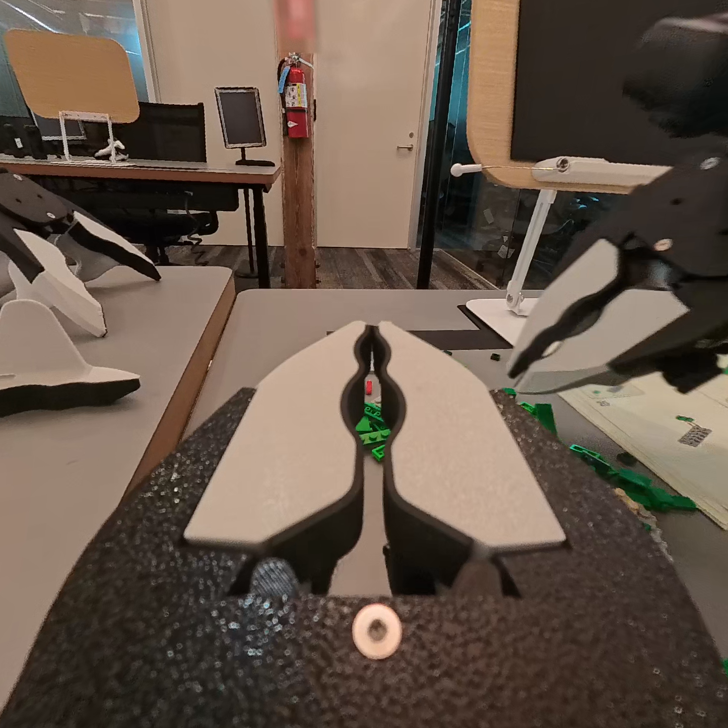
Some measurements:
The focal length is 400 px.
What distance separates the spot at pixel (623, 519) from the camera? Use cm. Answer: Seen from the camera, the spot at pixel (623, 519) lies at a depth of 6.7 centimetres.
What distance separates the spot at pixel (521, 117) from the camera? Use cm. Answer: Seen from the camera, the spot at pixel (521, 117) lies at a depth of 33.8 centimetres.
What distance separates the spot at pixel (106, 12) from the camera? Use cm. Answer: Seen from the camera, the spot at pixel (106, 12) lies at a depth of 283.1 centimetres.
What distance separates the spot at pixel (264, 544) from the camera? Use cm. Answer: Seen from the camera, the spot at pixel (264, 544) lies at a depth of 6.4 centimetres.
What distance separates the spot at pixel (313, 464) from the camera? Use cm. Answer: Seen from the camera, the spot at pixel (313, 464) lies at a depth of 7.7 centimetres.
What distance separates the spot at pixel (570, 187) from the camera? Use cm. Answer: Seen from the camera, the spot at pixel (570, 187) lies at a depth of 36.3 centimetres.
